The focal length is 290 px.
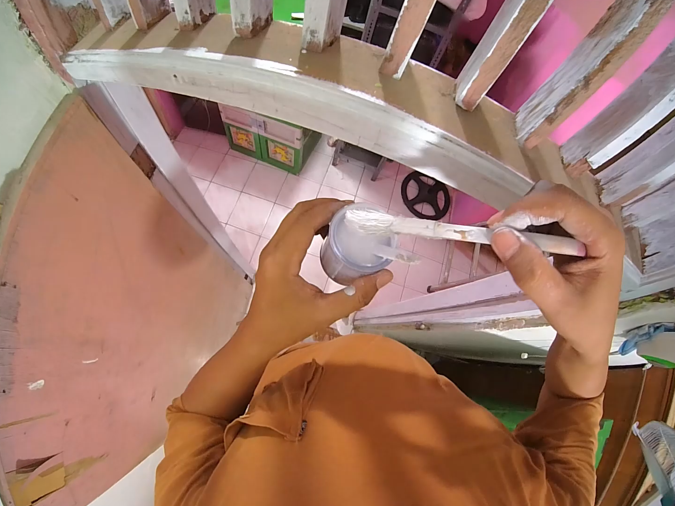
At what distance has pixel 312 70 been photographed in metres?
0.188

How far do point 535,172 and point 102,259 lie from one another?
60.5cm

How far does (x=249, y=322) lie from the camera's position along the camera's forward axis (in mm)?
252

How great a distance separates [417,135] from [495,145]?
7.1 cm

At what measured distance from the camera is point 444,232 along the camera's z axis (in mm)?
166

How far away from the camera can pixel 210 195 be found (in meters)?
2.157

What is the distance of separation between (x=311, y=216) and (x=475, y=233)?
0.412ft

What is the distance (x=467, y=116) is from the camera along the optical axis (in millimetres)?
203

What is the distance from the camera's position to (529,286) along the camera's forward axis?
0.126 meters

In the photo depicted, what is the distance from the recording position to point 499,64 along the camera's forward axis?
14.6cm

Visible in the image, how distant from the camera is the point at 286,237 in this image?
0.734 feet

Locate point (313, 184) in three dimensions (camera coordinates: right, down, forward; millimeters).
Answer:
(-206, -591, 2420)

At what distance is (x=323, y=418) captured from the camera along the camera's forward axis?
9.50 inches

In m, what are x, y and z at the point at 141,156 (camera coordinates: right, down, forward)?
(-0.394, -0.192, 0.455)

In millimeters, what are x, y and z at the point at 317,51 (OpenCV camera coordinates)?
(-14, -165, 193)

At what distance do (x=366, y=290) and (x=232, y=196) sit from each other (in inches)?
89.19
